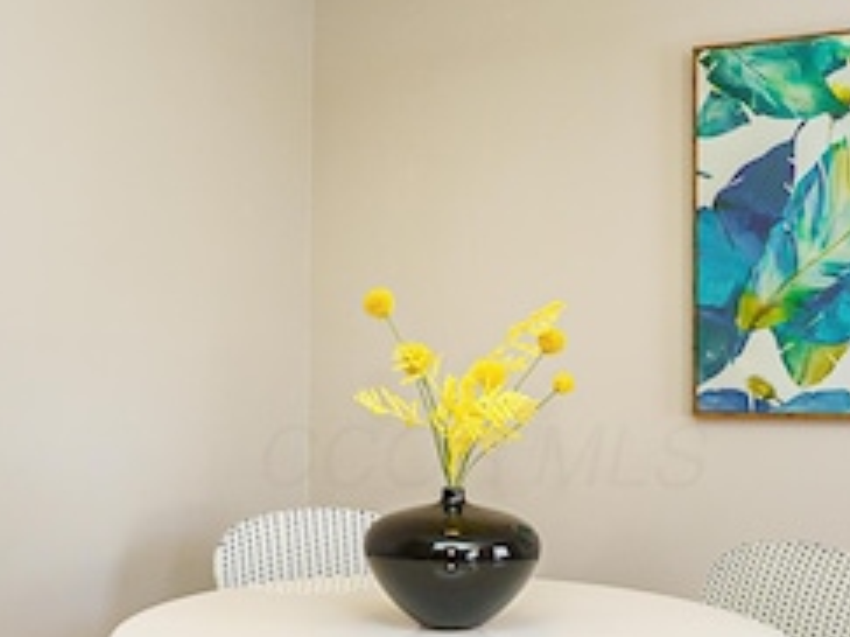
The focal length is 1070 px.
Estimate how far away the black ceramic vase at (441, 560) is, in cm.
171.1
